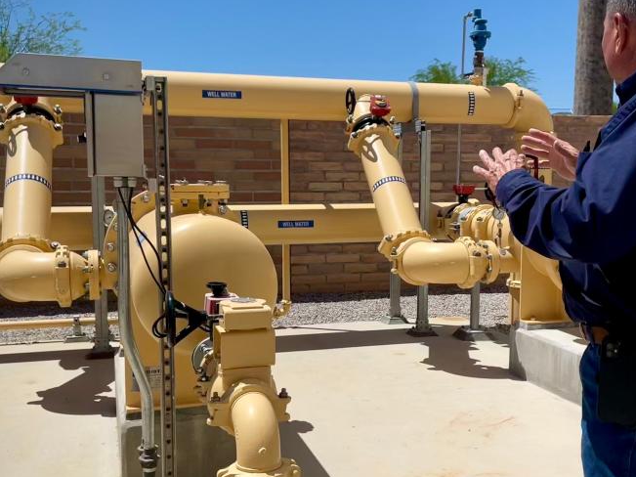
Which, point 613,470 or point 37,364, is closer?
point 613,470

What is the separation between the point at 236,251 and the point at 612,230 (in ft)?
7.00

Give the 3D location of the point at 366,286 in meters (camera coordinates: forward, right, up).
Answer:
(8.89, 0.59, -0.59)

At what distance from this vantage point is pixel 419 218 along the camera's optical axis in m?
6.39

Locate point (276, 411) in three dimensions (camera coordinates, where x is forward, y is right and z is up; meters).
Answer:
(2.25, -0.13, -0.53)

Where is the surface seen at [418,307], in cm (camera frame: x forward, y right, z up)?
(648, 89, -61)

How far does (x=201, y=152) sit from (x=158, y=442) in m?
5.25

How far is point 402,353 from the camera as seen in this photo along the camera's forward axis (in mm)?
5971

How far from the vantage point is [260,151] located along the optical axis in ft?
27.3

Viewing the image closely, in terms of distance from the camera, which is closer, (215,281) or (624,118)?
(624,118)

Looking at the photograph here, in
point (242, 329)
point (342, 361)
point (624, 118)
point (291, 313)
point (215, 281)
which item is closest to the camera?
point (624, 118)

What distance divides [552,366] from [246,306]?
3.25m

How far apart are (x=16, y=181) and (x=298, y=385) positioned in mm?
2267

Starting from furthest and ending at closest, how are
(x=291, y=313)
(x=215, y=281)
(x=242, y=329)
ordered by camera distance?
(x=291, y=313) → (x=215, y=281) → (x=242, y=329)

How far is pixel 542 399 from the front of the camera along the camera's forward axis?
4736 millimetres

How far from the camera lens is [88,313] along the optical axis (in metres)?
8.13

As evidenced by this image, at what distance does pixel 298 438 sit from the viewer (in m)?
4.08

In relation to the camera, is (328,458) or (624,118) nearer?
(624,118)

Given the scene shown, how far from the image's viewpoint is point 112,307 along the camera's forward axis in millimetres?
7968

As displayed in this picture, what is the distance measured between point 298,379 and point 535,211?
152 inches

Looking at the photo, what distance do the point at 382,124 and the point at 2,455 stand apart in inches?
136

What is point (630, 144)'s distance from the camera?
141 centimetres

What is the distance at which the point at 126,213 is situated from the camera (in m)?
2.54
